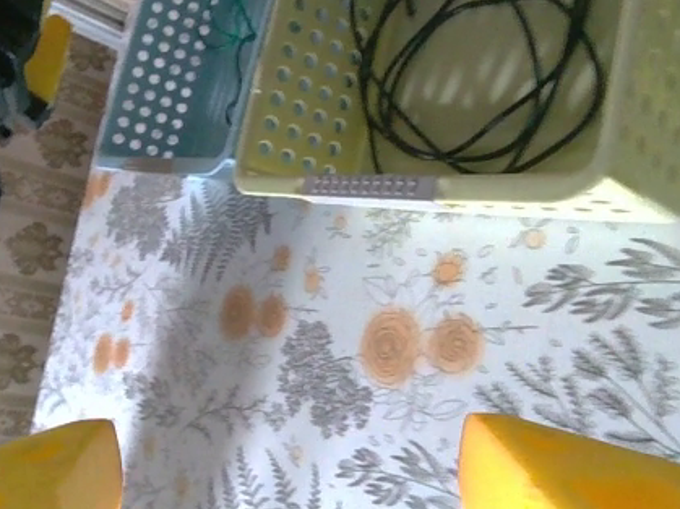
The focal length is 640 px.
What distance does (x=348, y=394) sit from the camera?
1.197ft

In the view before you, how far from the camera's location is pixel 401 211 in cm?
36.5

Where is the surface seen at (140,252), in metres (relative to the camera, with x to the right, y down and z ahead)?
(-0.190, -0.002, 0.589)

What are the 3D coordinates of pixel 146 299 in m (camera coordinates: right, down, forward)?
(-0.173, 0.040, 0.560)

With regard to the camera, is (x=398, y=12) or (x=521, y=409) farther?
(x=398, y=12)

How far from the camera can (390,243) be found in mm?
366

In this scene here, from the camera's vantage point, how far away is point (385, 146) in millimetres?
379

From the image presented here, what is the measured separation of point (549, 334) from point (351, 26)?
0.685 ft

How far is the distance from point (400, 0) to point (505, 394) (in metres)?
0.239

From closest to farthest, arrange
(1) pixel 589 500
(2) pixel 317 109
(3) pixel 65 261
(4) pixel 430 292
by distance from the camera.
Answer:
(1) pixel 589 500 → (4) pixel 430 292 → (2) pixel 317 109 → (3) pixel 65 261

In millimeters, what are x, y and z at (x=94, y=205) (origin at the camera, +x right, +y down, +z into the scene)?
(-281, -56, 703)

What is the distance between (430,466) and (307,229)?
17.0 cm

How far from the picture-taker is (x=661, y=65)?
0.218m

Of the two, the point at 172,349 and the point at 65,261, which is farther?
the point at 65,261

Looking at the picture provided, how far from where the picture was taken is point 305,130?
0.369 meters

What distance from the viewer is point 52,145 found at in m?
0.784

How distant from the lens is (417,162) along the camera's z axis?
359mm

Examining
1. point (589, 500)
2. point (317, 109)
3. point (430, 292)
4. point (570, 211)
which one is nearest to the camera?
point (589, 500)

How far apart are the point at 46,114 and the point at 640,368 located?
36.5 centimetres

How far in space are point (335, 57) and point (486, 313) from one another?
6.93 inches

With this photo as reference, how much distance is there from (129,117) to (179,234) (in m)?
0.109

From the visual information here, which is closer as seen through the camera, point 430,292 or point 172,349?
point 430,292

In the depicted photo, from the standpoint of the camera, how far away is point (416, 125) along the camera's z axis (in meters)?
0.364
